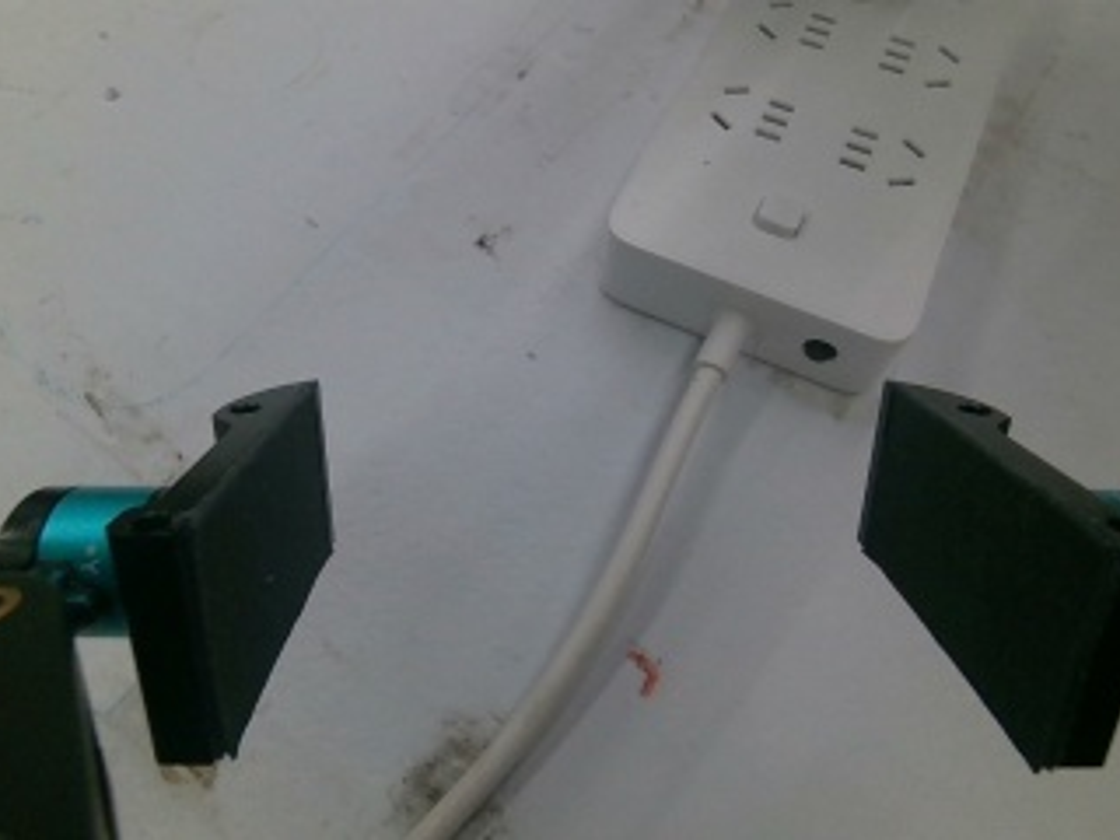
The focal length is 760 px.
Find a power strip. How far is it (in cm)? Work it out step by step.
Position in the image: (789, 201)
Edge pixels: (672, 105), (956, 205)
Apparent span = √((956 − 672)² + (205 − 105)²) = 301 px
True span ≈ 8.5 cm
Distance = focal length × true span ÷ apparent span = 760 × 8.5 ÷ 301 = 21.5 cm
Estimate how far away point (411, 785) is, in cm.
18.0
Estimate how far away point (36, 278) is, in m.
0.244
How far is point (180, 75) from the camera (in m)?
0.280
